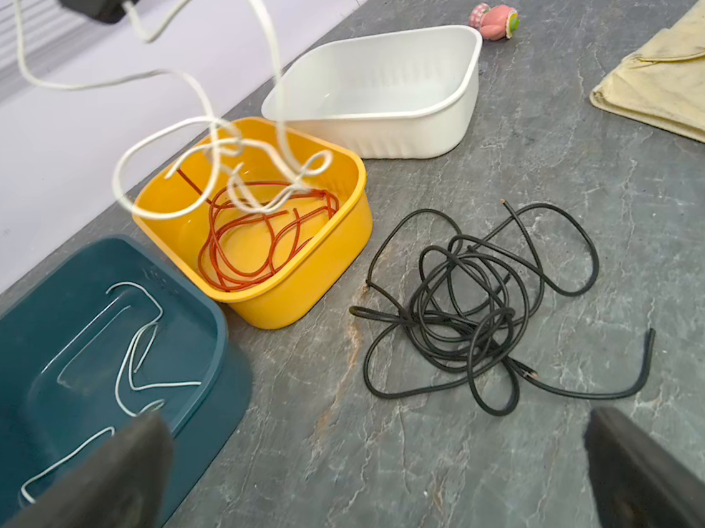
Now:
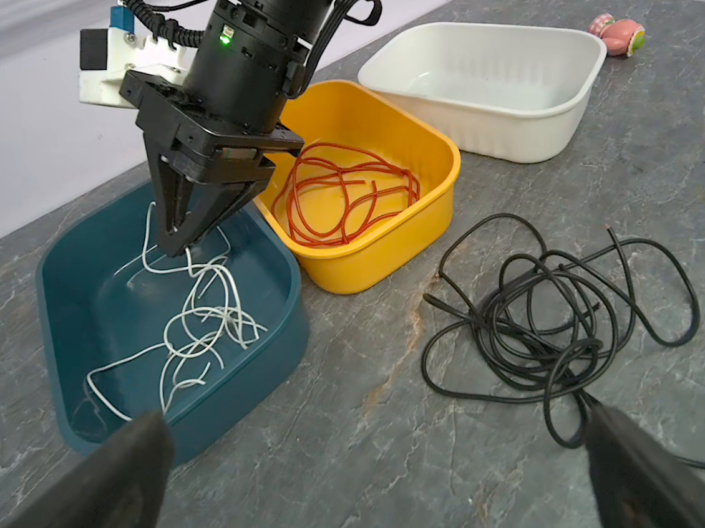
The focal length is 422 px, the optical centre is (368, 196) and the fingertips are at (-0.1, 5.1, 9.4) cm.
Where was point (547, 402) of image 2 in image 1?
[479, 377]
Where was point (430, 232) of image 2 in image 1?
[353, 244]
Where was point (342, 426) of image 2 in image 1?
[296, 459]
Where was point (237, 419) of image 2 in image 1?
[192, 485]
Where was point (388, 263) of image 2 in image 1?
[319, 284]
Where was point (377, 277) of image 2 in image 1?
[310, 302]
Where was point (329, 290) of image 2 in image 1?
[266, 328]
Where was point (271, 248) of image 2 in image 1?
[196, 303]
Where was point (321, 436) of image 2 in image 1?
[278, 475]
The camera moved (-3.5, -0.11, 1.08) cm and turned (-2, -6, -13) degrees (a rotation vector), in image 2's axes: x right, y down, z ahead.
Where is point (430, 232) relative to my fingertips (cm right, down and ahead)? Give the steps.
Match in image 1: (353, 244)
Lens distortion: small
Corrected for the turn = (353, 244) rotated by (2, 6, 13) degrees = (388, 230)
Parallax in x = 388 - 430 = -42 px
Pixels from centre = 388 - 368 = 20 px
Depth = (focal length * move right - pixels from centre * move ahead) / parallax = (422 * (-3.5) - 20 * 1.08) / (-42) = (-1477 - 21.6) / (-42) = -1498.6 / (-42) = 35.7 cm
Right of the camera ≈ 5.2 cm
Down from the camera ≈ 2.8 cm
From the fingertips = (right, down, depth) - fingertips = (5.2, 2.8, 35.7) - (-0.1, 5.1, 9.4) = (5.3, -2.3, 26.3) cm
Between the fingers? no
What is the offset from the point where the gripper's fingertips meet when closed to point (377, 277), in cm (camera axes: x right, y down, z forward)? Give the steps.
Match in image 1: (310, 302)
Lens distortion: small
Corrected for the turn = (310, 302) rotated by (2, 6, 13) degrees = (334, 275)
Parallax in x = 334 - 377 = -43 px
Pixels from centre = 334 - 368 = -34 px
Depth = (focal length * move right - pixels from centre * move ahead) / parallax = (422 * (-3.5) - (-34) * 1.08) / (-43) = (-1477 - (-36.72)) / (-43) = -1440.28 / (-43) = 33.5 cm
Right of the camera ≈ 0.7 cm
Down from the camera ≈ 6.0 cm
From the fingertips = (right, down, depth) - fingertips = (0.7, 6.0, 33.5) - (-0.1, 5.1, 9.4) = (0.8, 0.9, 24.1) cm
Between the fingers? no
